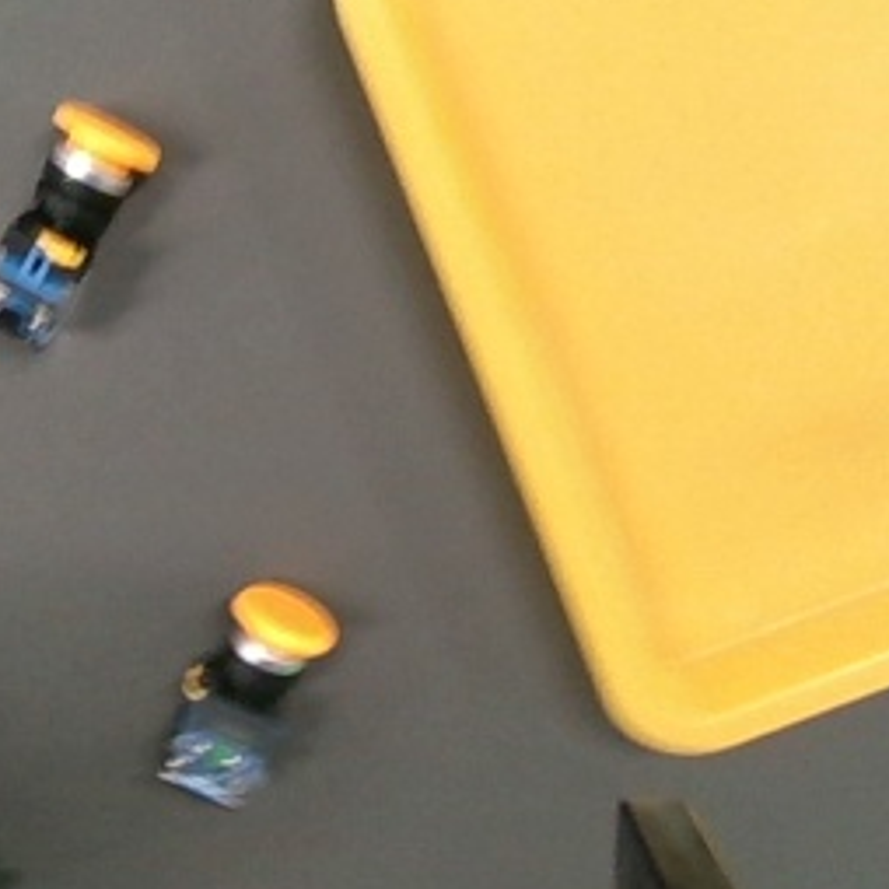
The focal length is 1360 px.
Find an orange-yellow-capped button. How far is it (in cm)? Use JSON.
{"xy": [278, 614], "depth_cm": 49.9}
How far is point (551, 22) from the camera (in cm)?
47.4
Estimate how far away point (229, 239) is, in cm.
49.1
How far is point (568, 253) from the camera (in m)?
0.491
